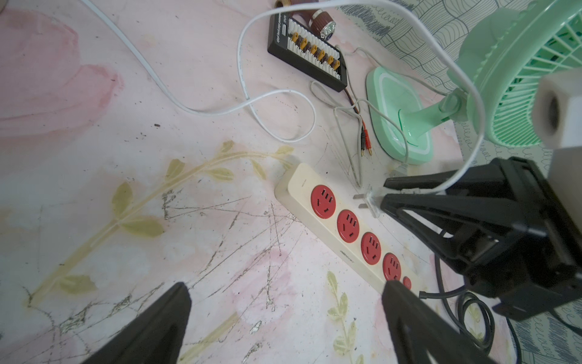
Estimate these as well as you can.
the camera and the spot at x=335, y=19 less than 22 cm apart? no
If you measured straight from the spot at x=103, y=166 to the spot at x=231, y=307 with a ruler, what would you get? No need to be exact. 16 cm
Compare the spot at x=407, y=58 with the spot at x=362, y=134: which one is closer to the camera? the spot at x=362, y=134
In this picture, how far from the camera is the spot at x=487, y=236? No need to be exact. 14 cm
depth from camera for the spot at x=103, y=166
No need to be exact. 16 cm
